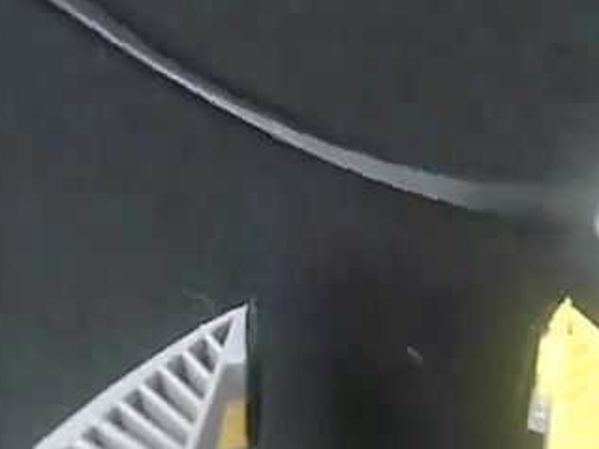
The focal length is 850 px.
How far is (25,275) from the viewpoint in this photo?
0.478 ft

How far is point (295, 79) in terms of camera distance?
143 mm

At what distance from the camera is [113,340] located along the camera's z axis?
0.14m

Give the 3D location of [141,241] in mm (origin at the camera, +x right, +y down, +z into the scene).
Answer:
(-26, 3, 143)

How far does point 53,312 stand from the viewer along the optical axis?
14.4 centimetres

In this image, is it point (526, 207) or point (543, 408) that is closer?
point (543, 408)

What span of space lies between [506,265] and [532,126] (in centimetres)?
2.3

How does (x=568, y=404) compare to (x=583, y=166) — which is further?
(x=583, y=166)

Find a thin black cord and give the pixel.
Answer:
[139,55]

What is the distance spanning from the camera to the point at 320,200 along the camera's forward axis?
0.458 feet

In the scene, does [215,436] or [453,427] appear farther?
[453,427]

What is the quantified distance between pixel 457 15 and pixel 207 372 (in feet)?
0.24

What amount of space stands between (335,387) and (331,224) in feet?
0.09

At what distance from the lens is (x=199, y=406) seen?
0.339ft

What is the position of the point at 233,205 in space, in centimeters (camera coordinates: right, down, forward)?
(-1.1, -0.3, 14.2)

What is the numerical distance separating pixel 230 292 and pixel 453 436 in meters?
0.04

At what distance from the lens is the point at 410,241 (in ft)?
0.45

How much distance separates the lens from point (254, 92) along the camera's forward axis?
144mm
